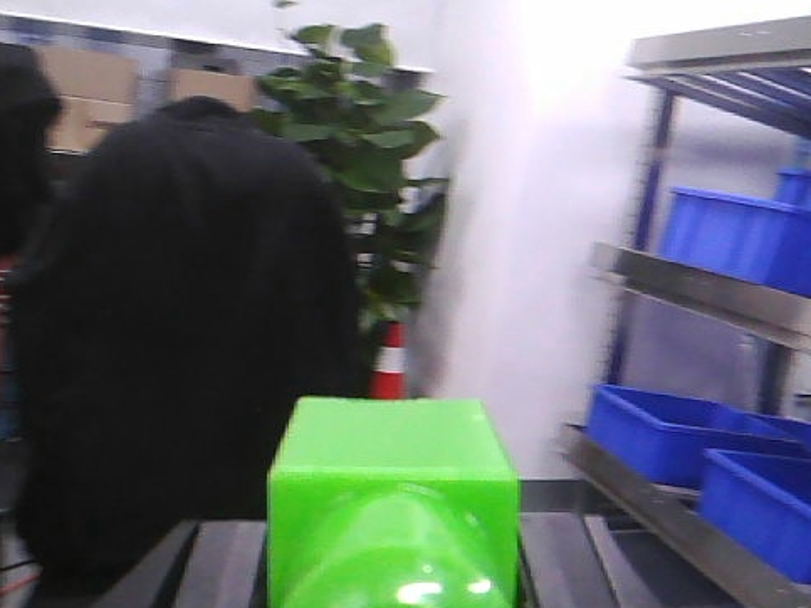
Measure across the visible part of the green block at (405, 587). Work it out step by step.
Physical span ~ 2.7 cm
Opposite edges: (269, 587), (514, 587)
Apparent span = 514 - 269 = 245 px
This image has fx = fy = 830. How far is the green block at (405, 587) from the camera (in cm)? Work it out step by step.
Distance from the camera = focal length * physical span / apparent span = 830 * 2.7 / 245 = 9.1 cm
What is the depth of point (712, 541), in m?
1.82
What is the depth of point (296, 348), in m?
1.34
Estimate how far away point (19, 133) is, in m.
1.55
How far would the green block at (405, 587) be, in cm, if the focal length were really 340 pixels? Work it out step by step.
Distance from the camera = focal length * physical span / apparent span = 340 * 2.7 / 245 = 3.7 cm
